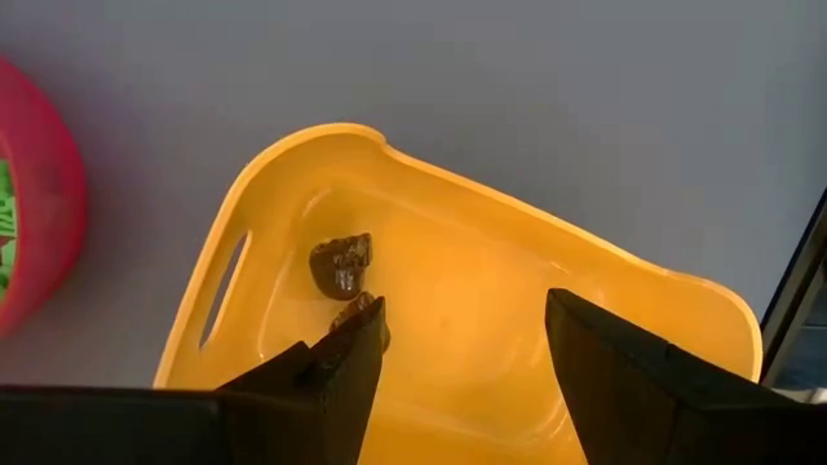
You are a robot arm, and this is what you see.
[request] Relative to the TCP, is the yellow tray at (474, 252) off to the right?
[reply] Yes
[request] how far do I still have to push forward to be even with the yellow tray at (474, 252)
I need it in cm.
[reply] About 5.5 cm
